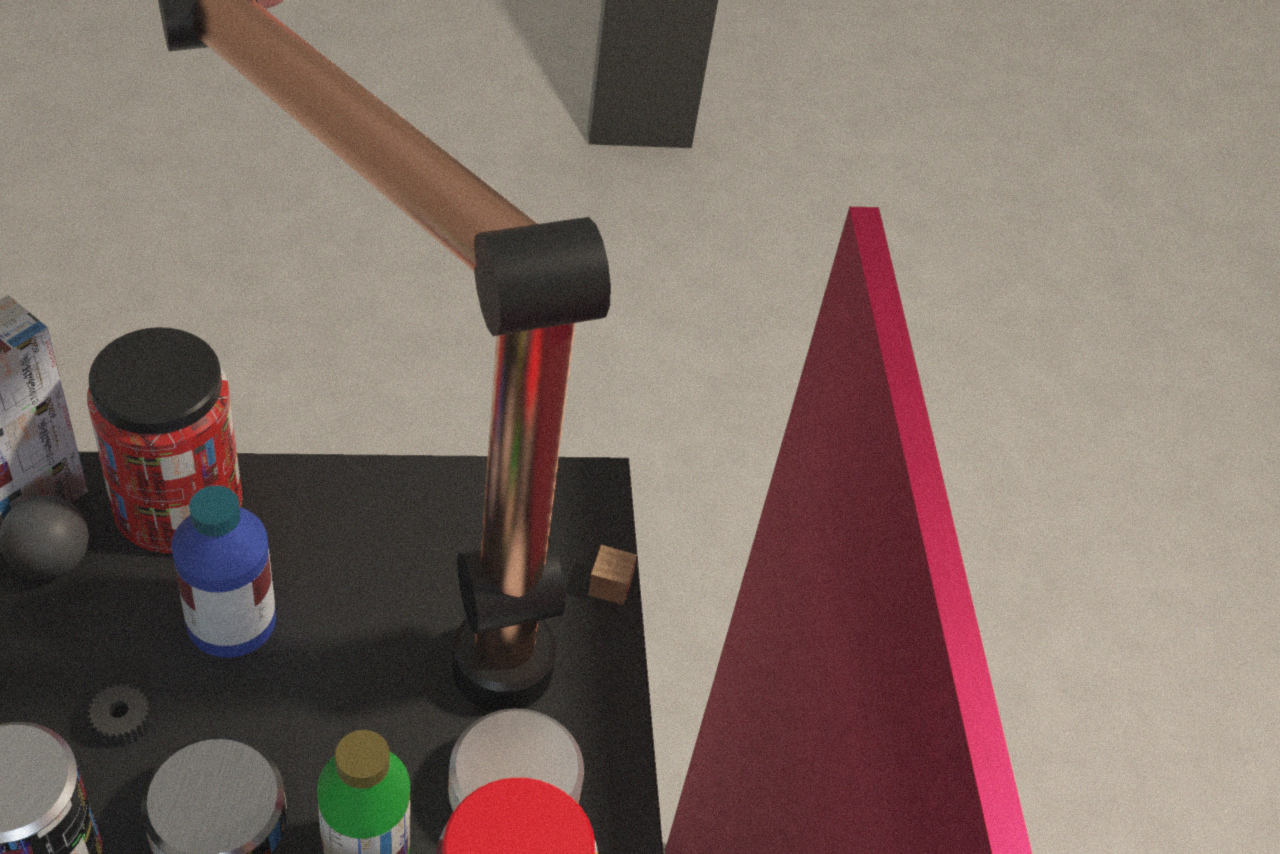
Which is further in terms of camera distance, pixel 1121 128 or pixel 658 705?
pixel 1121 128

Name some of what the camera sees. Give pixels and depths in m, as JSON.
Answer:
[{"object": "gear", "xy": [117, 705], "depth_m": 1.053}, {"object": "bottle", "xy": [224, 574], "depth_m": 1.025}]

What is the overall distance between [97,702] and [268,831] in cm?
15.3

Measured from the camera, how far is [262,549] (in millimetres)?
1041

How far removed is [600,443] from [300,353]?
1.402ft

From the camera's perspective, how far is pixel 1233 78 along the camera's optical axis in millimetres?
2848

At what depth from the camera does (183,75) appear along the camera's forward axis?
8.353 ft

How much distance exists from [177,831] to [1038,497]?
1477 millimetres

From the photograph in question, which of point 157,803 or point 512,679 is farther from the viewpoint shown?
point 512,679

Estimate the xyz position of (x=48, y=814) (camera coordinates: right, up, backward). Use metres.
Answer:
(-0.325, -0.213, -0.899)

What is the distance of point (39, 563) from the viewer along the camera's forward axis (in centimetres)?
108.3

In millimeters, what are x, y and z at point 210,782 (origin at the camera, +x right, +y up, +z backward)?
(-263, -217, -1000)

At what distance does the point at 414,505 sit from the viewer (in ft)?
3.908

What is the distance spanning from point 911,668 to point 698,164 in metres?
1.719

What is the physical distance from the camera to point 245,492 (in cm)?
118.2

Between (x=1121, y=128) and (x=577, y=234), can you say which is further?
(x=1121, y=128)

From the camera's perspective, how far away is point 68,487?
1145 mm

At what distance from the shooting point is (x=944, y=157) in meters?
2.627
